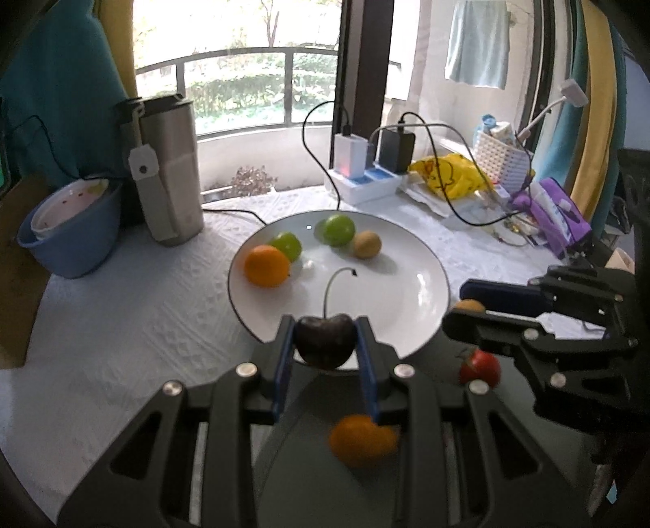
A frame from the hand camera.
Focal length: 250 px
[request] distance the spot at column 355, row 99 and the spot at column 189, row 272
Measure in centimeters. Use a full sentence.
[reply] The direct distance between the spot at column 355, row 99 and the spot at column 189, row 272 works out to 36.0 cm.
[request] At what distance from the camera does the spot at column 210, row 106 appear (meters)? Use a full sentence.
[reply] The estimated depth of the spot at column 210, row 106 from the camera is 1.331 m.
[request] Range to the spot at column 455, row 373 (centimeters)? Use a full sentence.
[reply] Looking through the camera, the spot at column 455, row 373 is about 15.5 cm away.
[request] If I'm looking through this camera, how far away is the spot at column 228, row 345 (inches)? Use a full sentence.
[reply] In this image, the depth of the spot at column 228, row 345 is roughly 6.6 in.
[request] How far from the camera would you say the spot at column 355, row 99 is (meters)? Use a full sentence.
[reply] From where the picture was taken, the spot at column 355, row 99 is about 0.349 m away.
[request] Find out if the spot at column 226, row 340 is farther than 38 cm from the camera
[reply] No.
